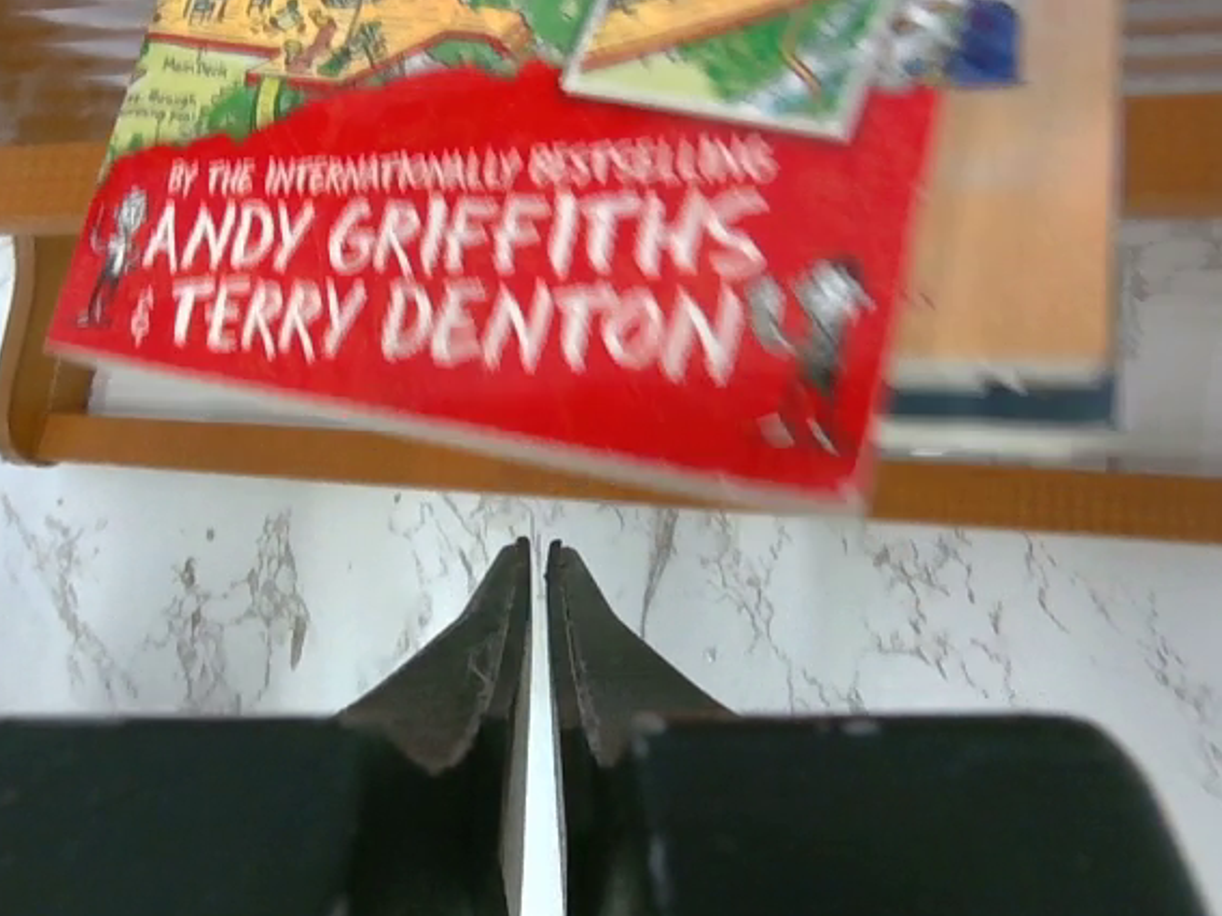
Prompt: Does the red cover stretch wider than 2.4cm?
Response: yes

